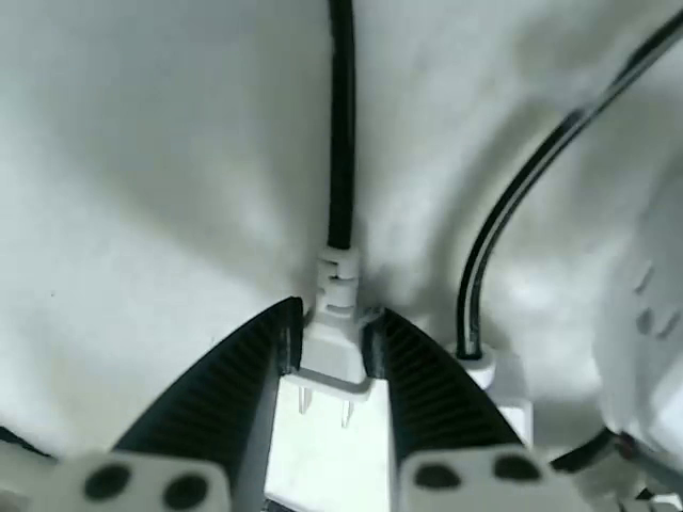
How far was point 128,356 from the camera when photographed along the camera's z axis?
152 mm

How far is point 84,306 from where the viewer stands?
14.1 centimetres

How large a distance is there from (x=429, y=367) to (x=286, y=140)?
0.056 meters

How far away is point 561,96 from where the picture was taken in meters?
0.085

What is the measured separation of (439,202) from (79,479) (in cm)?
7.9

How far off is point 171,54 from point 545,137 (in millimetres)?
73

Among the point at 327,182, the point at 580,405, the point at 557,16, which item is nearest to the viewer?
the point at 557,16

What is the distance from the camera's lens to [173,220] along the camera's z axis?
0.382ft

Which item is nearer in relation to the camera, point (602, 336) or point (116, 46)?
point (116, 46)

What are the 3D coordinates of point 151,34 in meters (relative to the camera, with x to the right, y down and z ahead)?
(-0.038, -0.042, 0.091)

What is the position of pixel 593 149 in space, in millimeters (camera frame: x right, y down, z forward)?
(45, -20, 89)

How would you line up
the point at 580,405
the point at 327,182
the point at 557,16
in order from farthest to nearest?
the point at 580,405
the point at 327,182
the point at 557,16

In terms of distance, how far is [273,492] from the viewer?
7.30 inches

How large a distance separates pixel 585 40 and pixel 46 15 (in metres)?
0.099

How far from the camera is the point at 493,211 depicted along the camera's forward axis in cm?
10.0

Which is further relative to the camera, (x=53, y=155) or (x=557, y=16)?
(x=53, y=155)

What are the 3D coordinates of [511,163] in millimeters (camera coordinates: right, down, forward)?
(31, -18, 94)

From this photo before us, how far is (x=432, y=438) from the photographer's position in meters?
0.085

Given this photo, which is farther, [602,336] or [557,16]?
[602,336]

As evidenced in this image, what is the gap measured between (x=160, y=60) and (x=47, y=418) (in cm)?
15.4

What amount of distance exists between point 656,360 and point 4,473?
223 mm

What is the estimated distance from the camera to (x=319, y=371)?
0.404 feet

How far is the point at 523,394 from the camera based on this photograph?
4.47 inches
